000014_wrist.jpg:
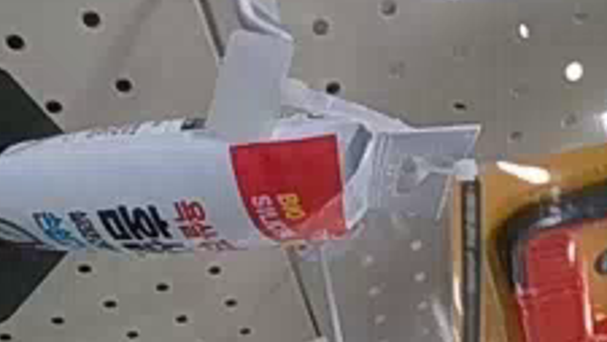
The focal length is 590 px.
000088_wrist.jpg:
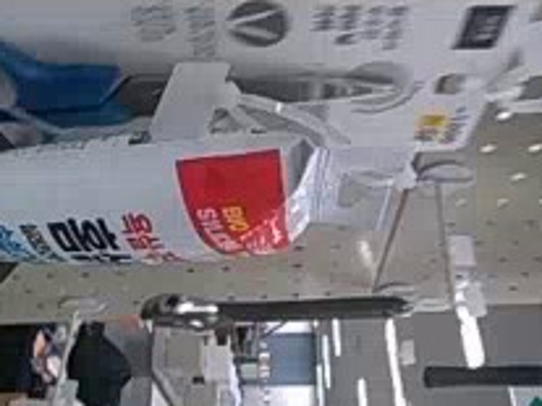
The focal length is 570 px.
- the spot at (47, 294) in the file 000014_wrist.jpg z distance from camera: 0.29 m.
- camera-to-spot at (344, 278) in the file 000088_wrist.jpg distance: 0.48 m.
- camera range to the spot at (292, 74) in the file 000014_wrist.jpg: 0.25 m.
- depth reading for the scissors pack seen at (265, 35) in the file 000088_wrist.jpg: 0.16 m.
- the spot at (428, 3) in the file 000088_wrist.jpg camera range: 0.15 m.
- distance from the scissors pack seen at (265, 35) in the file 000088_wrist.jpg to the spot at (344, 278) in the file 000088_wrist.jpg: 0.35 m.
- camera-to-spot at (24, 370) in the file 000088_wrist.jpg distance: 1.30 m.
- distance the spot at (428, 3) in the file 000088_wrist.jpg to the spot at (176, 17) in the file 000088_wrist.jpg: 0.07 m.
